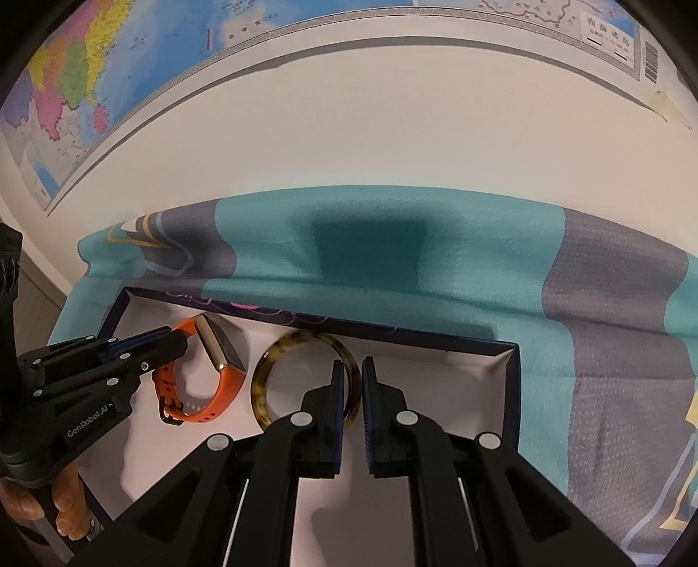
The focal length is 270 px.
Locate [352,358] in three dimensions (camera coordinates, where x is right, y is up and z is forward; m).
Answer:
(0.001, -0.029, 0.136)

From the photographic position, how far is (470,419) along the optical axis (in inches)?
4.52

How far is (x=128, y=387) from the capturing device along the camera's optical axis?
0.103 meters

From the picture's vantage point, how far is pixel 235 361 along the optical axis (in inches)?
5.53

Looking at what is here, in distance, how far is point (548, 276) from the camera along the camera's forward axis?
0.151 metres

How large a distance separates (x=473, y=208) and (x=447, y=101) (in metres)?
0.066

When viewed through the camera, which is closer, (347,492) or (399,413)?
(399,413)

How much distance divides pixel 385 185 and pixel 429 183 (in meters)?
0.028

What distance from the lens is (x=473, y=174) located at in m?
0.137

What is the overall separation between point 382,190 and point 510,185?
3.25 inches

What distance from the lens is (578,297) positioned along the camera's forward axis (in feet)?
0.483

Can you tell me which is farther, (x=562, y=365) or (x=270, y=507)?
(x=562, y=365)

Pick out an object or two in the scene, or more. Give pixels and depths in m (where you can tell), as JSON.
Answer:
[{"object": "tortoiseshell resin bangle", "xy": [266, 371]}, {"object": "box floor", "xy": [458, 379], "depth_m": 0.126}]

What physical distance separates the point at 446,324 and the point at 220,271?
0.206 meters

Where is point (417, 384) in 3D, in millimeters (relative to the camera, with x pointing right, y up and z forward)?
(34, -42, 129)

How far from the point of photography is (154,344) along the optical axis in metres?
0.126

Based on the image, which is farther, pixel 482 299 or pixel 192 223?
pixel 192 223

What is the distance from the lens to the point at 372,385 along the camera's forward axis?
9.8 cm
